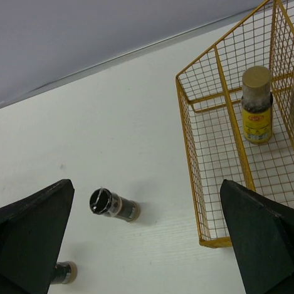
* **gripper approach offset of the yellow bottle near <257, 106>:** 14.6 cm
* **sideways offset of the yellow bottle near <257, 106> from fingertips:** 13.1 cm to the right
